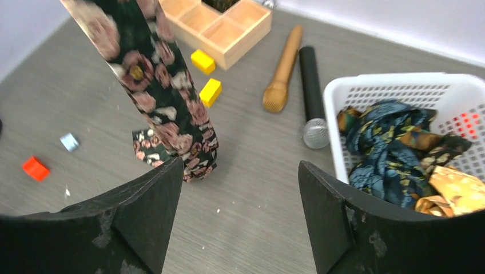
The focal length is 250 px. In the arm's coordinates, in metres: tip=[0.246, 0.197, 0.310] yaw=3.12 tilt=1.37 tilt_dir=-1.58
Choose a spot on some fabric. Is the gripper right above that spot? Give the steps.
Fabric: at (460, 188)
Where the gripper would land: (252, 230)
Error right in the picture ≈ 0.315 m
Error up in the picture ≈ 0.051 m
Picture right, in the arm's axes = (cos(yaw), sin(yaw)) = (cos(3.12), sin(3.12)) = (-1.000, 0.022)
Picture up, in the arm's axes = (-sin(yaw), cos(yaw)) = (-0.022, -1.000)
Move = error right × picture right + error up × picture up = 0.315 × (-1.000, 0.022) + 0.051 × (-0.022, -1.000) = (-0.316, -0.044) m
Target = tip + move = (0.246, 0.197) + (-0.316, -0.044) = (-0.070, 0.153) m
Distance to move = √((-0.316)² + (-0.044)²) = 0.319 m
Lined up (within 0.02 m)? 0.319 ≥ 0.02, so no
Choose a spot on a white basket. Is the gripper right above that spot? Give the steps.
White basket: at (450, 93)
Where the gripper would land: (252, 230)
Error right in the picture ≈ 0.338 m
Error up in the picture ≈ 0.204 m
Picture right, in the arm's axes = (cos(yaw), sin(yaw)) = (cos(3.12), sin(3.12)) = (-1.000, 0.022)
Picture up, in the arm's axes = (-sin(yaw), cos(yaw)) = (-0.022, -1.000)
Move = error right × picture right + error up × picture up = 0.338 × (-1.000, 0.022) + 0.204 × (-0.022, -1.000) = (-0.342, -0.197) m
Target = tip + move = (0.246, 0.197) + (-0.342, -0.197) = (-0.096, 0.000) m
Distance to move = √((-0.342)² + (-0.197)²) = 0.395 m
Lined up (within 0.02 m)? 0.395 ≥ 0.02, so no
